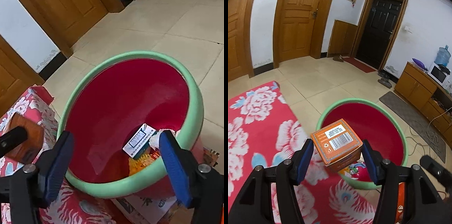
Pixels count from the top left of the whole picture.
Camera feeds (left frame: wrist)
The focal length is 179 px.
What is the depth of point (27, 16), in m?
1.539
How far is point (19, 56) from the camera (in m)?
1.631
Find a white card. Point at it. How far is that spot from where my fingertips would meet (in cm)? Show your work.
Where the fingertips would meet: pixel (116, 137), depth ~ 12.9 cm
White card: pixel (138, 142), depth ~ 42.3 cm
Forward = object depth - fingertip depth = 42.3 - 12.9 = 29.4 cm
Right of the fingertips ~ 5.6 cm
Down from the fingertips ~ 9.6 cm
Total distance = sqrt(forward**2 + right**2 + down**2) = sqrt(29.4**2 + 5.6**2 + 9.6**2) = 31.4 cm
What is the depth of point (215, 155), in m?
0.353
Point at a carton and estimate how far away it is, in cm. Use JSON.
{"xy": [31, 142], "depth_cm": 18.8}
